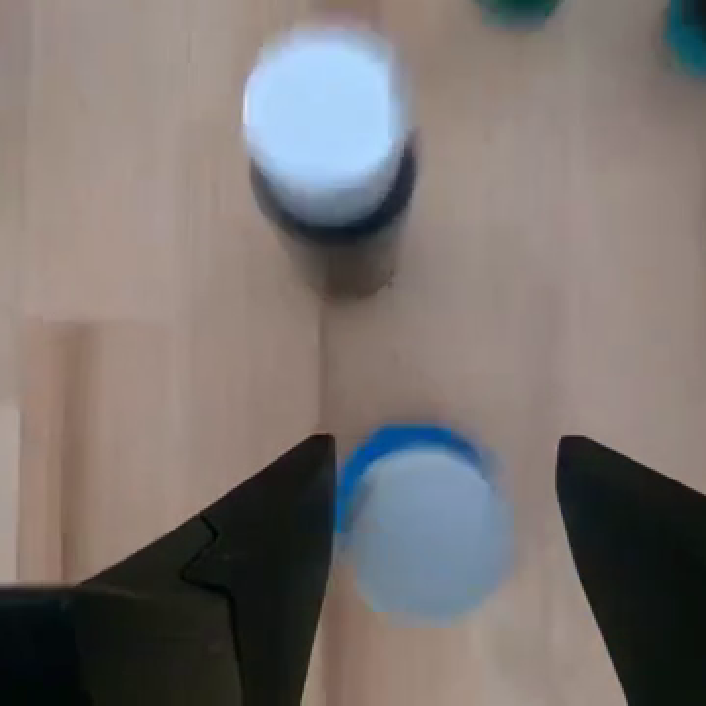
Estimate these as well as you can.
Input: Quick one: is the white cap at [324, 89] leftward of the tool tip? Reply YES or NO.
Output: YES
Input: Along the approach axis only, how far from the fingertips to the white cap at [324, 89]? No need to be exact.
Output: 0.01m in the pointing direction.
